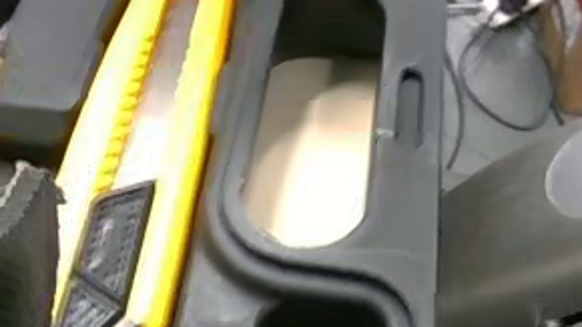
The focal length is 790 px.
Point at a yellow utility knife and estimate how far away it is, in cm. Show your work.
Pixel: (141, 139)
Edges: (64, 157), (198, 185)
Apparent size = √((198 - 64)² + (185 - 157)²) = 137 px
True size ≈ 3.2 cm
Depth = focal length × true size / apparent size = 790 × 3.2 / 137 = 18.5 cm
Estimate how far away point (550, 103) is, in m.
1.187
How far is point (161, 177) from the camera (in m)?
0.174
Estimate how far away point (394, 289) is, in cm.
15.1
